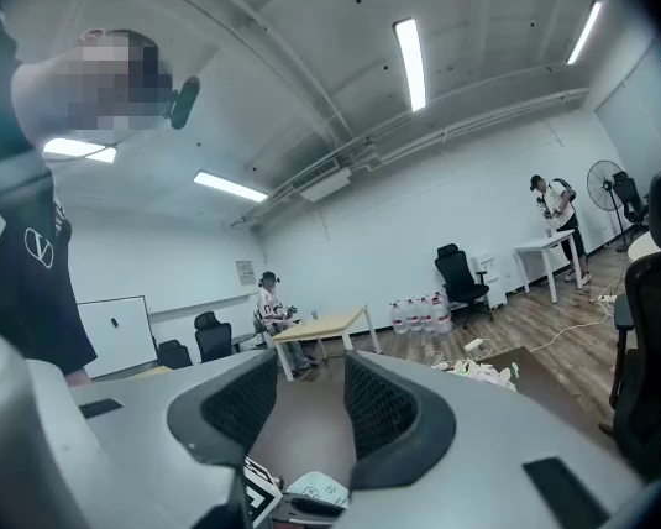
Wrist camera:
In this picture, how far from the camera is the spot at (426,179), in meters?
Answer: 2.978
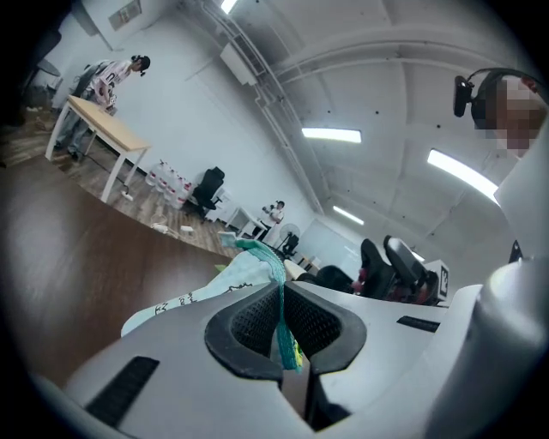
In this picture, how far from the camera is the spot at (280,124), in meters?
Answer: 3.082
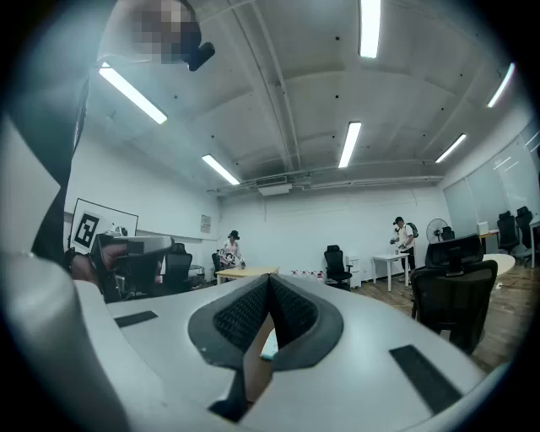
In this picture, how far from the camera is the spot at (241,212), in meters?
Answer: 4.469
